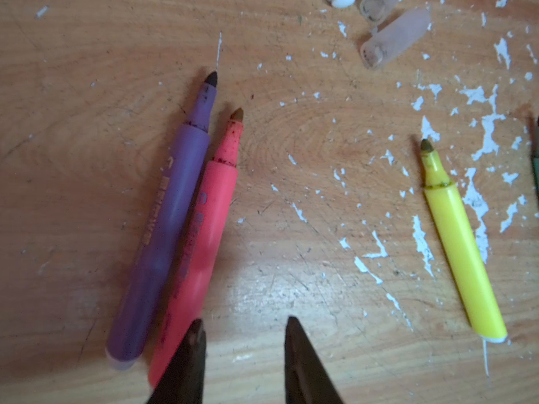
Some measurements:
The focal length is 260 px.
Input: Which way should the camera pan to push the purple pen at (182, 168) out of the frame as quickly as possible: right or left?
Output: right
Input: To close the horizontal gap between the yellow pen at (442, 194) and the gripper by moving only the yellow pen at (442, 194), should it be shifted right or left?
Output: left
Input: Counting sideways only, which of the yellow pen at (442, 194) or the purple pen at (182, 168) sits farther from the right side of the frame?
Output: the purple pen
